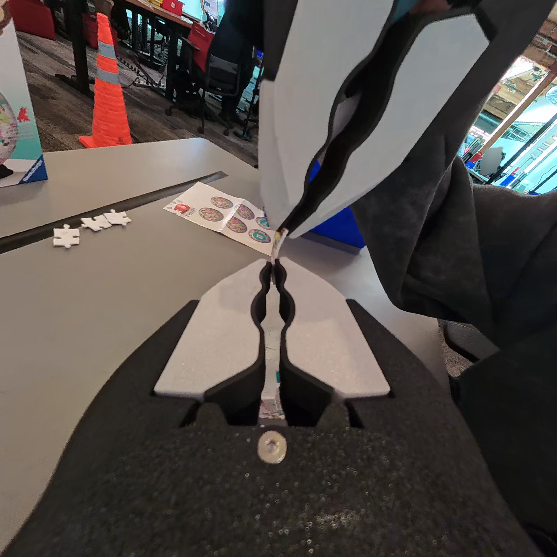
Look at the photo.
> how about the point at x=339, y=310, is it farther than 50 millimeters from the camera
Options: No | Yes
Yes
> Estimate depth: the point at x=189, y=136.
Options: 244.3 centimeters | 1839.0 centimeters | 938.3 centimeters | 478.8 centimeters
244.3 centimeters
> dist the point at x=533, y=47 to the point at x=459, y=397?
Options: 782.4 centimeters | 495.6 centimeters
782.4 centimeters
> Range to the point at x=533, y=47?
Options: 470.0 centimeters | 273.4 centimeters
470.0 centimeters
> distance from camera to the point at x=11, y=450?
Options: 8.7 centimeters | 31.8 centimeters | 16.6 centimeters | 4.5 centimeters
16.6 centimeters
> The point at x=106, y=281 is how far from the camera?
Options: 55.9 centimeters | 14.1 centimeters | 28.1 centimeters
28.1 centimeters
